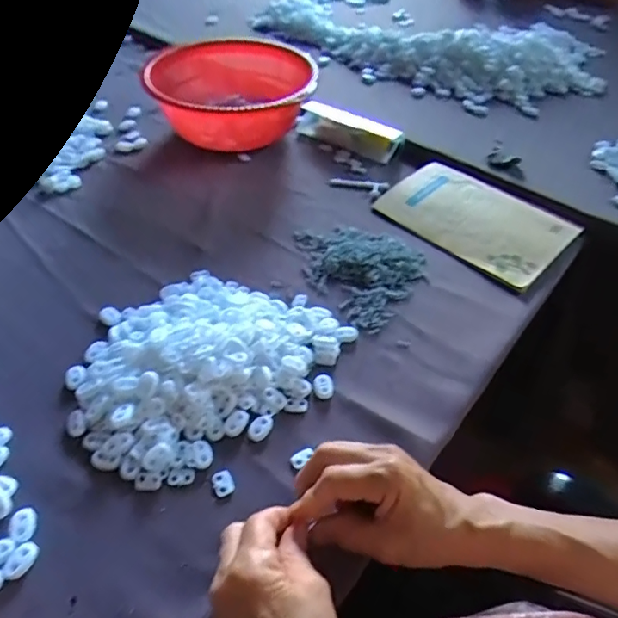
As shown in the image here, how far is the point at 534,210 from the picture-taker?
2.057ft

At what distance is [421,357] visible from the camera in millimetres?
482

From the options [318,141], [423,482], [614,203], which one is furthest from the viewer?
[318,141]

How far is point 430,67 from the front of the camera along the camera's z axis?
2.858 ft

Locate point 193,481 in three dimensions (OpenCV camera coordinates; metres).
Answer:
(-0.087, 0.130, 0.386)

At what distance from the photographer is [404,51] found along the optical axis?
909 mm

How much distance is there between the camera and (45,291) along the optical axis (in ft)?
1.712

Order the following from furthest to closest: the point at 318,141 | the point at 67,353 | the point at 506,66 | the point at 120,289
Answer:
the point at 506,66
the point at 318,141
the point at 120,289
the point at 67,353

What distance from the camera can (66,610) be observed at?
0.326m

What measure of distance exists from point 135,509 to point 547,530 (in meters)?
0.282

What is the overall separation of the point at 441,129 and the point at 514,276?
0.397 meters

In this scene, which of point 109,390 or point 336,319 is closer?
point 109,390

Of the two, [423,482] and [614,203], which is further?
[614,203]

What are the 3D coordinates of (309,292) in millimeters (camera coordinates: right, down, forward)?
(0, -18, 540)

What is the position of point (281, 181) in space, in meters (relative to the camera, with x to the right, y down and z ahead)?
(-0.038, -0.172, 0.687)

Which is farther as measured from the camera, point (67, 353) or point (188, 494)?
point (67, 353)

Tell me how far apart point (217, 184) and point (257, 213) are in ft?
0.268

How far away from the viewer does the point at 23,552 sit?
0.346 meters

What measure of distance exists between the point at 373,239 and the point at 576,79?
1.941 feet

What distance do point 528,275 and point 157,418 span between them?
1.351 ft

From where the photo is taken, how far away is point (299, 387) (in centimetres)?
43.9

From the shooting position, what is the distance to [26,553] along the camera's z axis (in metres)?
0.345

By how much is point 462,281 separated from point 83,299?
398 millimetres
